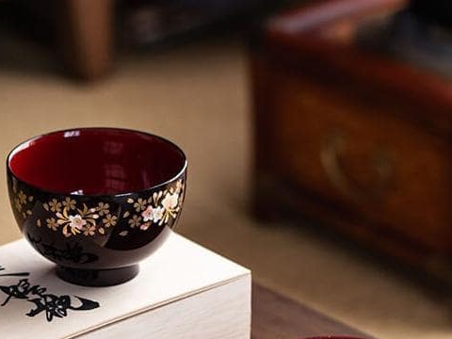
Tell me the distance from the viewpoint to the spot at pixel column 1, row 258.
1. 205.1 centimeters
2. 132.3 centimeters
2. 132.3 centimeters
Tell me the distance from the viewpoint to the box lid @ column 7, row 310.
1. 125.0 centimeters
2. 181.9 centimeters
1. 125.0 centimeters
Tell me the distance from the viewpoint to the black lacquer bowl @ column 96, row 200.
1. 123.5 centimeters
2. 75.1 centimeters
1. 123.5 centimeters
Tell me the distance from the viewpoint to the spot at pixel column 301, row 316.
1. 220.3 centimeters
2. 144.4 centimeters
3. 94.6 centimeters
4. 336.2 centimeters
2. 144.4 centimeters
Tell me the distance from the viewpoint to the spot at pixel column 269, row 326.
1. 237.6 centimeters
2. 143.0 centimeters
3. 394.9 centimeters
2. 143.0 centimeters
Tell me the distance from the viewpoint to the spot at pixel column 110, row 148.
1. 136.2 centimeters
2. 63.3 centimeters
1. 136.2 centimeters
